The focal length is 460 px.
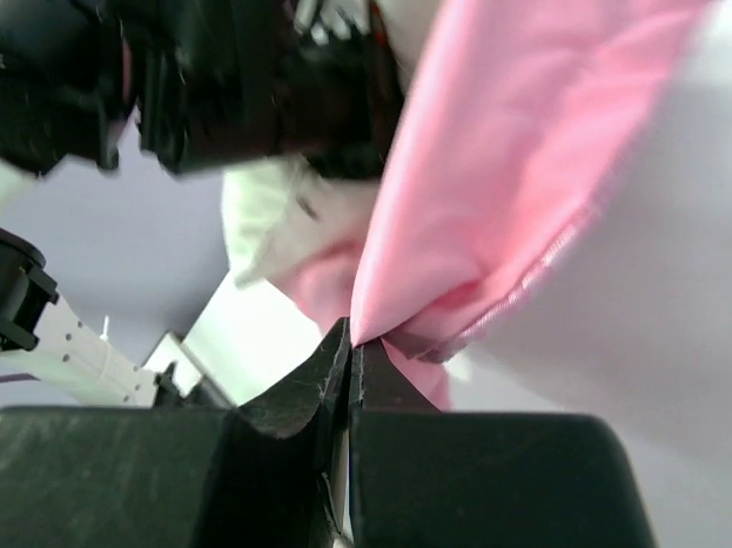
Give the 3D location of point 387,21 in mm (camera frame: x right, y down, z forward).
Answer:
(12, -143, 259)

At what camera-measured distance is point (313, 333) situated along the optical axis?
0.641 metres

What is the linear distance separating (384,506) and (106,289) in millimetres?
887

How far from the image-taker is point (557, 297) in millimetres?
443

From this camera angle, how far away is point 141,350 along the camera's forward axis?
33.99 inches

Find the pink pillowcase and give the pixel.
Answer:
(504,169)

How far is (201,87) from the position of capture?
0.657 feet

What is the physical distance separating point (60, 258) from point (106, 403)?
0.357 metres

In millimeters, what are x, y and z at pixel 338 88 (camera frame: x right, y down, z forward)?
(-15, -104, 257)

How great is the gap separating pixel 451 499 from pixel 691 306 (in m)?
0.424

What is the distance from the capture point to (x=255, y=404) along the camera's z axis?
0.264 feet

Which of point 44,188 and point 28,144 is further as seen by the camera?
point 44,188

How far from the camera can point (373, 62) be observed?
26.0 centimetres

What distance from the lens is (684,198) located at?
40.9 centimetres

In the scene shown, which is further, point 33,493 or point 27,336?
point 27,336

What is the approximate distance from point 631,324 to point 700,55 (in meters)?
0.304

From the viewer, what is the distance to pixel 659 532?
0.316 meters

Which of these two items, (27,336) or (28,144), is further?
(27,336)
